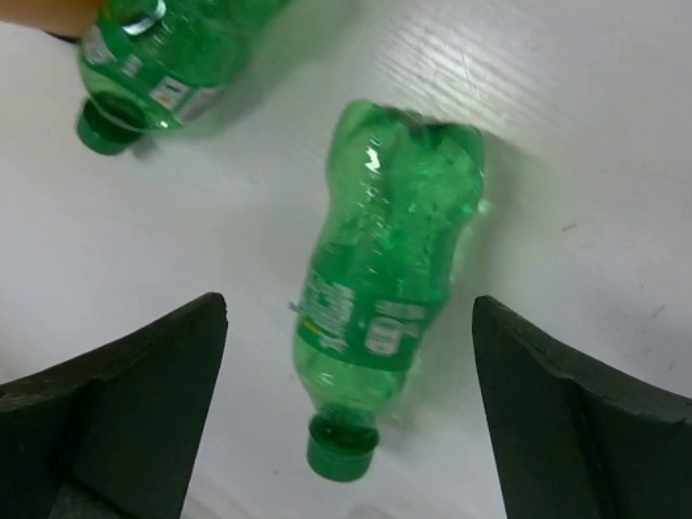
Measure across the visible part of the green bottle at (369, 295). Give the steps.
Physical span: about 5.1 cm
Edge pixels: (306, 280), (438, 312)
Span in the image = sqrt((438 - 306)^2 + (312 - 280)^2) = 136 px
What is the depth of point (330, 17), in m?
0.238
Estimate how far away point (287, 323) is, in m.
0.275
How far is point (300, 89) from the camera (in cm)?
25.0
